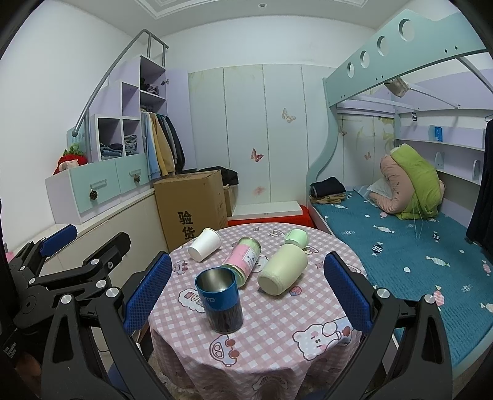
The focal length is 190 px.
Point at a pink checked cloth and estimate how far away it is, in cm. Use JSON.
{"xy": [277, 323], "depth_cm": 28.7}
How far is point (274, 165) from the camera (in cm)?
183.9
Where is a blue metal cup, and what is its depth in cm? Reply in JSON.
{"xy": [219, 300], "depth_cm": 24.8}
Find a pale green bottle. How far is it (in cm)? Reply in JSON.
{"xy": [285, 268], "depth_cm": 35.5}
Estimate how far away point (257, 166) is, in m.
1.852
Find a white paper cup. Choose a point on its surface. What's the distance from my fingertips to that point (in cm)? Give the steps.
Where the fingertips would meet: pixel (247, 252), depth ~ 12.9 cm
White paper cup: pixel (205, 245), depth ~ 51.5 cm
Ahead = object depth - fingertip depth = 51.5 - 12.9 = 38.6 cm
Right of the fingertips ~ -11.5 cm
Down from the fingertips ~ 8.9 cm
Total distance = sqrt(ahead**2 + right**2 + down**2) = sqrt(38.6**2 + (-11.5)**2 + 8.9**2) = 41.2 cm
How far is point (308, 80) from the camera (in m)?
1.555
